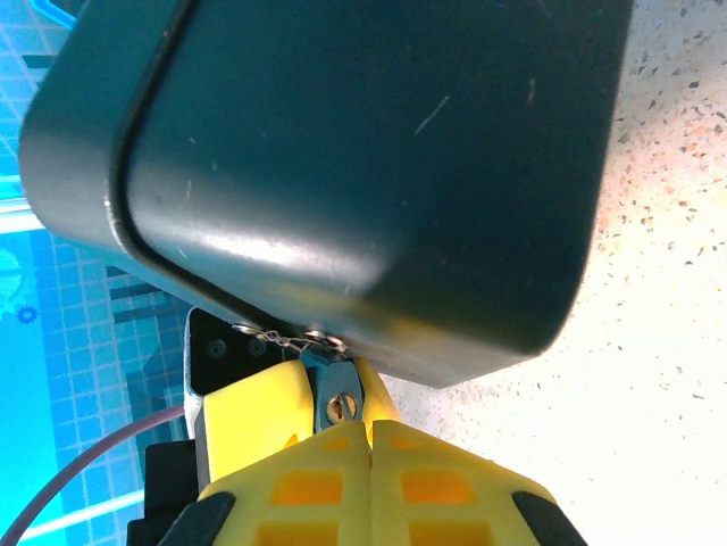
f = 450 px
The distance between the lens and the surface at x=117, y=469 is 69.9 centimeters.
Of the surface at x=228, y=69 and the surface at x=668, y=247, nearest the camera position is the surface at x=228, y=69.
From the viewpoint of this photo, the surface at x=636, y=240 is 16.8 centimeters away.
In the comparison between the surface at x=103, y=369 and the surface at x=176, y=50, the closer to the camera is the surface at x=176, y=50.
Relative to the camera, the surface at x=531, y=489 sits at a depth of 6.4 centimeters.
Straight-line distance, the surface at x=636, y=240 to the surface at x=103, y=369: 80.2 centimeters.
